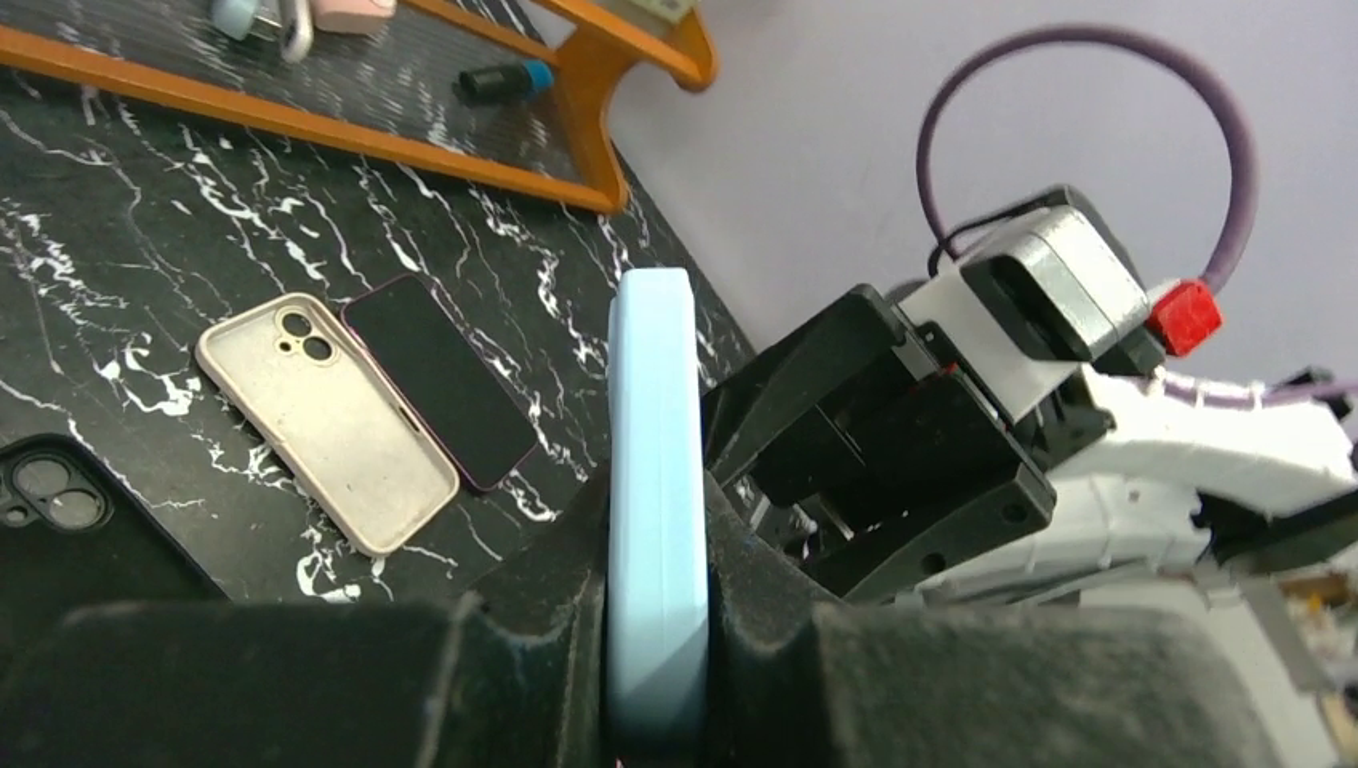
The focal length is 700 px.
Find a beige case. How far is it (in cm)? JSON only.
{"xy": [327, 415], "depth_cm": 38.9}
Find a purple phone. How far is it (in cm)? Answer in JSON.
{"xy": [465, 407], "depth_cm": 45.9}
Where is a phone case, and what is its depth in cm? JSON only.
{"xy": [101, 560], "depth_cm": 28.9}
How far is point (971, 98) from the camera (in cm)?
63.0
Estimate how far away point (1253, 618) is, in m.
0.771
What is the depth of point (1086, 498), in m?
0.486
